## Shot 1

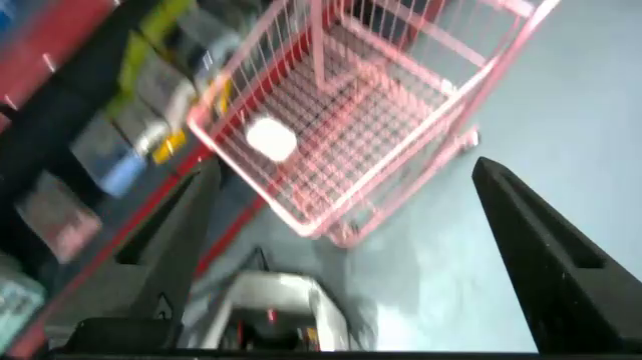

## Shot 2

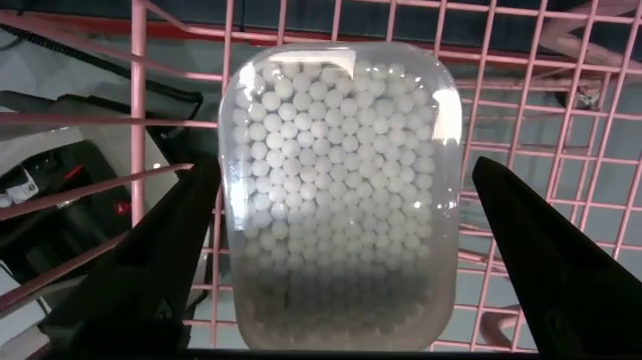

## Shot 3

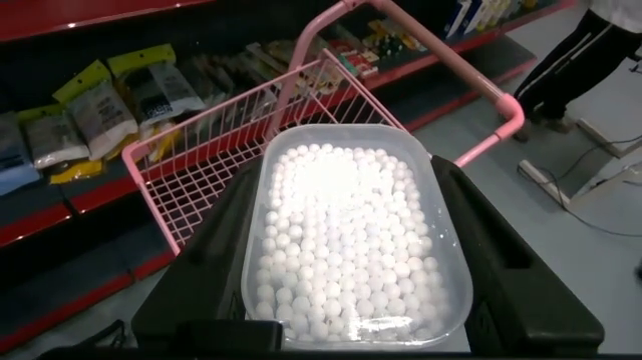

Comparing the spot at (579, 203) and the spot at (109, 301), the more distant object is the spot at (579, 203).
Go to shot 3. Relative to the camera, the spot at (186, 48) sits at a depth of 92.4 cm.
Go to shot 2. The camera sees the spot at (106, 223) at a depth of 58.7 cm.
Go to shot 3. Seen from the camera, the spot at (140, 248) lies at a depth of 106.6 cm.
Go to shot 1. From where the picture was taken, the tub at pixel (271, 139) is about 60.3 cm away.
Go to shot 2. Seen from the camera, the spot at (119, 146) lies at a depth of 54.3 cm.
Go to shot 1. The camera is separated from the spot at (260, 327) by 96.1 cm.
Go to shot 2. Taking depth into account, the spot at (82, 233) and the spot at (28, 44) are 43.7 cm apart.
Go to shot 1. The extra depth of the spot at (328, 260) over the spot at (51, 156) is 26.7 cm.
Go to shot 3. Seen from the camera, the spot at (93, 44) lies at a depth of 77.4 cm.
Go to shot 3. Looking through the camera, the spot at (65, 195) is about 71.5 cm away.
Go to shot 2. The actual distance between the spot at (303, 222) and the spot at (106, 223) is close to 61.9 cm.
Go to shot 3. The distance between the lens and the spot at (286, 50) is 105.3 cm.
